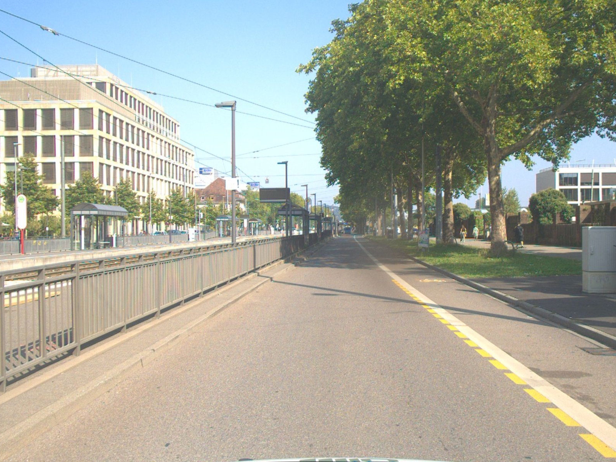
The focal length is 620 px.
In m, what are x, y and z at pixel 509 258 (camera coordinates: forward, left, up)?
(27.22, -8.84, -1.13)

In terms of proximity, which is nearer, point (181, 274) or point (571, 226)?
point (181, 274)

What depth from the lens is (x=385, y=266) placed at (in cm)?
2687

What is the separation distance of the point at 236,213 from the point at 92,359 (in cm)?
1047

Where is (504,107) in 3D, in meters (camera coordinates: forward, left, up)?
(31.54, -10.02, 6.00)

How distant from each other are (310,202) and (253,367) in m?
45.1

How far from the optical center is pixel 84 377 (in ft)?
20.1

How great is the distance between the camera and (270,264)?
905 inches

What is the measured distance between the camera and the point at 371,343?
29.2ft

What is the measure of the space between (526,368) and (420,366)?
1.27 m

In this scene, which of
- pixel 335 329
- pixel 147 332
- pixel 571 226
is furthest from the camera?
pixel 571 226

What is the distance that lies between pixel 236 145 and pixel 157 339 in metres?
9.47

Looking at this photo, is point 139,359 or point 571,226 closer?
point 139,359

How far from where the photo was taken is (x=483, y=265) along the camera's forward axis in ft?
78.1

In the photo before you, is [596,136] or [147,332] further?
[596,136]

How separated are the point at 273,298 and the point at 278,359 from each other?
686cm

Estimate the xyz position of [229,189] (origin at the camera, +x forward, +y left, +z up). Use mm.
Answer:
(16884, 2125, 1071)

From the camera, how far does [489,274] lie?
2000 cm

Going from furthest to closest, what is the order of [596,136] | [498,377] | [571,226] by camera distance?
[571,226], [596,136], [498,377]

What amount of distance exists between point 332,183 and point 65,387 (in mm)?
49516

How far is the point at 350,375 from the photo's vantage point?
681 cm

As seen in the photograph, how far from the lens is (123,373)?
6.29 meters

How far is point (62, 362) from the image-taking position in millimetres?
6414
